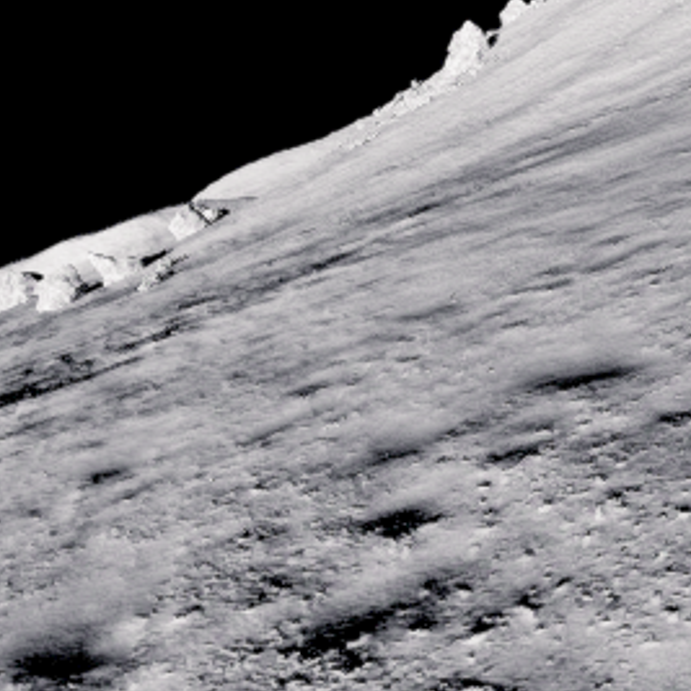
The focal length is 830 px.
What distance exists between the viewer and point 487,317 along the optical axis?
9132 millimetres

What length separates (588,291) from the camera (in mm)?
8404

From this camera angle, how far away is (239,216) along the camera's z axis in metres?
56.3

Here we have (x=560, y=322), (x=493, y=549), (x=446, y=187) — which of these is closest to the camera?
(x=493, y=549)

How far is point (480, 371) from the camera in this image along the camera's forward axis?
24.9 feet

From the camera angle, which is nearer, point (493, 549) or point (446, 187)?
point (493, 549)

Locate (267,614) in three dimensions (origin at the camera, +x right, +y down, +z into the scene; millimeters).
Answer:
(-401, 1551, 5184)

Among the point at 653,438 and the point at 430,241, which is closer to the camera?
the point at 653,438

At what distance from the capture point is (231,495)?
291 inches

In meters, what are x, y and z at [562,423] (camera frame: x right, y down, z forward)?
(1.56, 0.54, 5.76)

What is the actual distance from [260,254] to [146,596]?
939 inches

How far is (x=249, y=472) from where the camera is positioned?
25.4 ft

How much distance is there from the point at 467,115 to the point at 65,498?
35928mm

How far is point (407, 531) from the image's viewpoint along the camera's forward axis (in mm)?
5330

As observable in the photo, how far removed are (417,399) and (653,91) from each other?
19.5 meters

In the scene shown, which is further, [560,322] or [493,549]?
[560,322]

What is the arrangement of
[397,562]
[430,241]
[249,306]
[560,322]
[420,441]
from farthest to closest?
[249,306] → [430,241] → [560,322] → [420,441] → [397,562]

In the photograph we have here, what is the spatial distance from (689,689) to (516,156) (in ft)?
71.4

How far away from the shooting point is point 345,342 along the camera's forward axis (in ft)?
35.5

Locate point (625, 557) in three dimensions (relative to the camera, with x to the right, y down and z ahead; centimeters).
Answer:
(139, 104, 402)

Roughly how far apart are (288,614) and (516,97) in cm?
3738

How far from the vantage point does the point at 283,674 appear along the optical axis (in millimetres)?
4526

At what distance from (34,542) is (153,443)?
1.86 m
